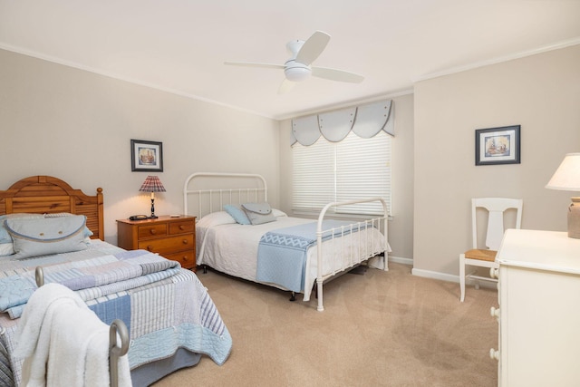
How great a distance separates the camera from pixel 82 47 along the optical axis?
8.67 feet

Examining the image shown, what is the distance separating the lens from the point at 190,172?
4.06 m

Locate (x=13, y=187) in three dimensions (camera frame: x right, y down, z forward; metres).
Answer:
(-2.44, -0.06, 2.60)

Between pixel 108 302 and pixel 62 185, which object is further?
pixel 62 185

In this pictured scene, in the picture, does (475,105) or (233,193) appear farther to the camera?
(233,193)

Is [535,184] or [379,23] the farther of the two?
[535,184]

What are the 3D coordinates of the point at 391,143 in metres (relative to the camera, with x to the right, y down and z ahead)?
(1.44, -0.70, 4.16)

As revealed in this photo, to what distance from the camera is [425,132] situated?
3.49 meters

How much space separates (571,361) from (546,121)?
2573mm

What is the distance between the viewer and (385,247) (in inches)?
148

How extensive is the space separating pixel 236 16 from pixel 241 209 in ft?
7.98

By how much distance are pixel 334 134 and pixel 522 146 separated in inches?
93.1

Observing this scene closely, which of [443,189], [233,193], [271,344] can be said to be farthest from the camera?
[233,193]

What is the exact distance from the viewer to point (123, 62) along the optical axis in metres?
2.95

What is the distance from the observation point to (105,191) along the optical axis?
3.24 m

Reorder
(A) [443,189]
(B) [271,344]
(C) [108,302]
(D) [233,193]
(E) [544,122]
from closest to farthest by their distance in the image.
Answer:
1. (C) [108,302]
2. (B) [271,344]
3. (E) [544,122]
4. (A) [443,189]
5. (D) [233,193]

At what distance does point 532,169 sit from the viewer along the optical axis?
288 centimetres

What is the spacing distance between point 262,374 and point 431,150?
2.94 m

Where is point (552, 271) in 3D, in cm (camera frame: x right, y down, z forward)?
(98, 29, 110)

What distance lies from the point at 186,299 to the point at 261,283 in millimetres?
1310

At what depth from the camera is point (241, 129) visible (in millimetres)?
4750

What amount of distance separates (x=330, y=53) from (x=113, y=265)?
97.3 inches

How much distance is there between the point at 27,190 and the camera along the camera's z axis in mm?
2680
